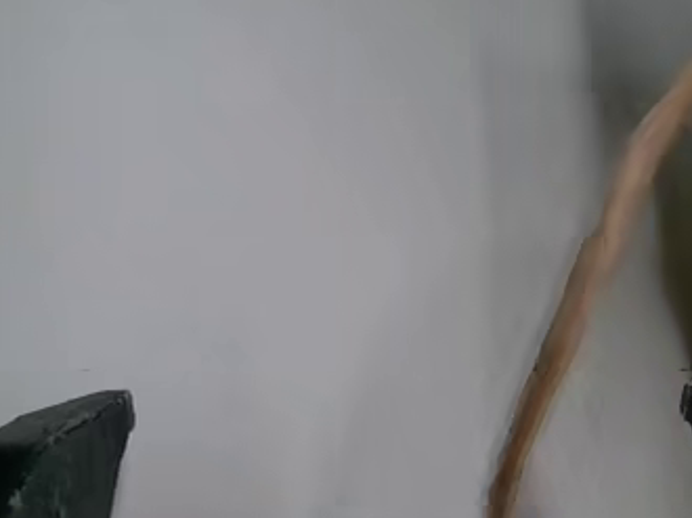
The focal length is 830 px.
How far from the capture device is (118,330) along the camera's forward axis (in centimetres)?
12.0

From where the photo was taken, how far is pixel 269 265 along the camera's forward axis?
0.446ft

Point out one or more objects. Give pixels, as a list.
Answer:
- loose cord handle (539, 384)

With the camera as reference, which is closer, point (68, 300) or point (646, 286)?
point (68, 300)

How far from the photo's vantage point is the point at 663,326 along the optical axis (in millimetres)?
164

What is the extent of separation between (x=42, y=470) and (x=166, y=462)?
0.133 feet

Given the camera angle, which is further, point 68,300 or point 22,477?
point 68,300

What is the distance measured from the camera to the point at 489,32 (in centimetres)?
18.6

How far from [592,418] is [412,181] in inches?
2.12

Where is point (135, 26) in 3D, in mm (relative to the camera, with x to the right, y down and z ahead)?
(-38, -41, 151)

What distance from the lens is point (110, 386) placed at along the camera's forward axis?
115 mm

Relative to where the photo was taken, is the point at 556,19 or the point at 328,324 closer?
the point at 328,324

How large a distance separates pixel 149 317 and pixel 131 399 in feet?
0.050

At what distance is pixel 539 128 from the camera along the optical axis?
0.584 ft

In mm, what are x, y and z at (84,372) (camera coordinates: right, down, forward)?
(-37, 16, 115)

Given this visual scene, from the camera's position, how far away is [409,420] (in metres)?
0.132

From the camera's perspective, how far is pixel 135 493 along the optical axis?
0.357 ft

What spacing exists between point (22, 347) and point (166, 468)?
0.027 m
